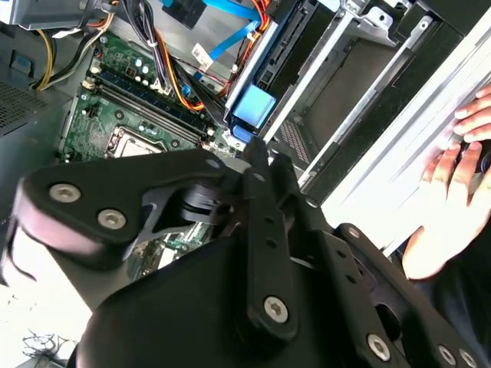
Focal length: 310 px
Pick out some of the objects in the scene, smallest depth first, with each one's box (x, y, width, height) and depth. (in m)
black cable tangle: [122, 0, 49, 87]; 0.261 m
multicolored wire bundle: [32, 14, 82, 76]; 0.334 m
green motherboard: [60, 34, 177, 240]; 0.368 m

